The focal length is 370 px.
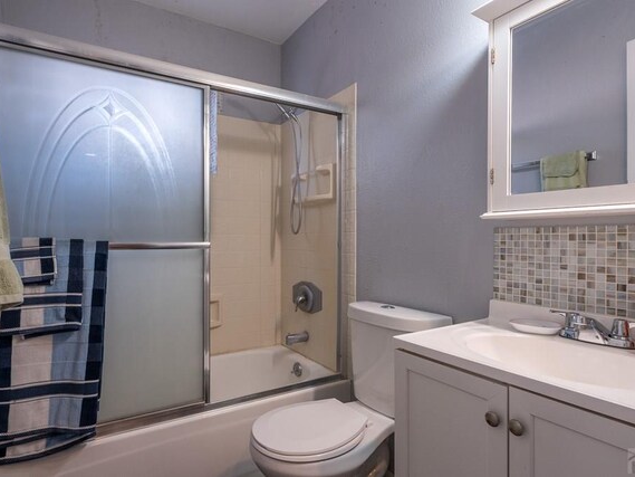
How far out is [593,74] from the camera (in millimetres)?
1037

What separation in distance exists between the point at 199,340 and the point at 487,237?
3.99ft

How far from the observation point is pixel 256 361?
7.88 feet

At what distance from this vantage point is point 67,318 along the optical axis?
1269 millimetres

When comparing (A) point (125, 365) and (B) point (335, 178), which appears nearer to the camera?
(A) point (125, 365)

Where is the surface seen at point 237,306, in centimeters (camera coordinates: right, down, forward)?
(-54, 45, 247)

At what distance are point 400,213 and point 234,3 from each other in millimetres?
1589

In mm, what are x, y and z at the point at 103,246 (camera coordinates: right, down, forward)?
(-782, 28, 1348)

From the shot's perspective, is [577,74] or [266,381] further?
[266,381]

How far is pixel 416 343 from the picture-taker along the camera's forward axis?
3.31ft

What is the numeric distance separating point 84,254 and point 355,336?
112 centimetres

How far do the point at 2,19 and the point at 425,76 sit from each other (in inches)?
79.7

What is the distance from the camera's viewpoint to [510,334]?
43.4 inches

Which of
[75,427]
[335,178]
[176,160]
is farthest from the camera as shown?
[335,178]

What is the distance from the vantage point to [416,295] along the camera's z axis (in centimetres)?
158

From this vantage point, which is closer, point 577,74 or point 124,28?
point 577,74

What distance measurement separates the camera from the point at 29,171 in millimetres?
1258

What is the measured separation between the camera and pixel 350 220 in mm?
1982

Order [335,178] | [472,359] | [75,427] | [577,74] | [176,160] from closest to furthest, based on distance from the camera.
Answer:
[472,359]
[577,74]
[75,427]
[176,160]
[335,178]

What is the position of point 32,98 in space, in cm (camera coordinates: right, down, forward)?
(-97, -48, 126)

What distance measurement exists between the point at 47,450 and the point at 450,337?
1.36m

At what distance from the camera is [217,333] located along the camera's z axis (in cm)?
239

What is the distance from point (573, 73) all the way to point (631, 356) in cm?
79
